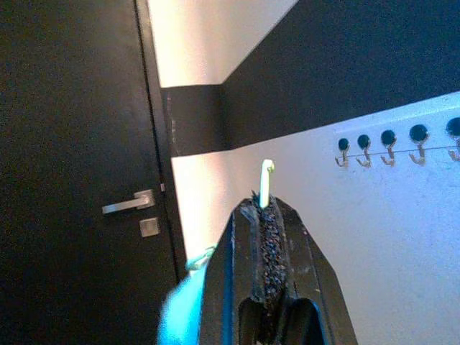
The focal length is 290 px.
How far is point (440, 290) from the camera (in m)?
0.331
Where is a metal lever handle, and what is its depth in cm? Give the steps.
Position in the image: (144, 199)
Edge pixels: (102, 208), (153, 197)
Size in pixels = √((153 − 102)² + (208 − 197)²) = 52 px
True size ≈ 16.2 cm
Depth = focal length × true size ÷ size in pixels = 290 × 16.2 ÷ 52 = 90.3 cm
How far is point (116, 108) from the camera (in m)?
0.966
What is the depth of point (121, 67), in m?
0.973
